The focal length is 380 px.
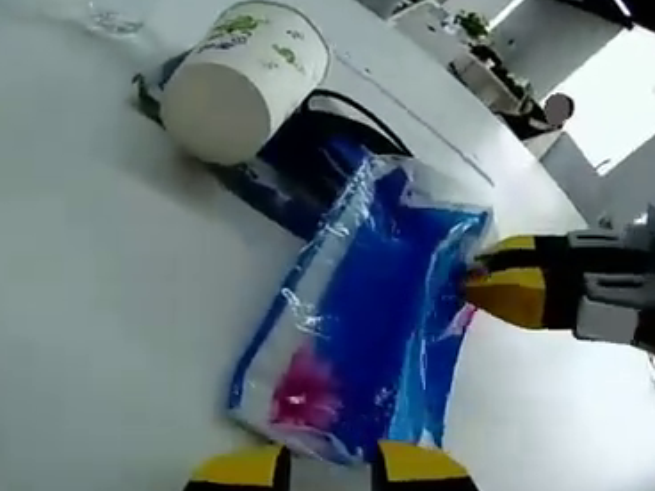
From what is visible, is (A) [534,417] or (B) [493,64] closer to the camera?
(A) [534,417]

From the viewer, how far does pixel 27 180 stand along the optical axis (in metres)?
0.117

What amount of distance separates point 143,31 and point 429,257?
256mm

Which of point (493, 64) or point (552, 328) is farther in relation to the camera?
point (493, 64)

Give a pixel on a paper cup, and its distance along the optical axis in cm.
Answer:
(250,79), 13.3 cm

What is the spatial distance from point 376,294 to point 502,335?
169 mm

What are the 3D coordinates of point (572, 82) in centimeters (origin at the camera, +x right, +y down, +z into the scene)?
(278.5, -194.8, 336.4)

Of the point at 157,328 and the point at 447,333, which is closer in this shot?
the point at 157,328

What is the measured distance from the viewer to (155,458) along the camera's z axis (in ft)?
0.310

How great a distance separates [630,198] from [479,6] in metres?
3.704

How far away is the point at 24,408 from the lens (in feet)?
0.253

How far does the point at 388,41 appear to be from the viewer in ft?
2.200

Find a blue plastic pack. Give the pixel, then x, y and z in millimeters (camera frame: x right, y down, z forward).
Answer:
[365, 310], at (15, 25, 146)

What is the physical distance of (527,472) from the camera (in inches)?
7.53

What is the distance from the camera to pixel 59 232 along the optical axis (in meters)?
0.116

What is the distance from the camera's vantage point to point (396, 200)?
0.172 metres

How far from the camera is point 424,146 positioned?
0.389 meters

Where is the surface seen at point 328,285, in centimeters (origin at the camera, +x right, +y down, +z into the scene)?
(0.0, 1.6, 14.8)

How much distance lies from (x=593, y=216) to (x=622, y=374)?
3.695 ft
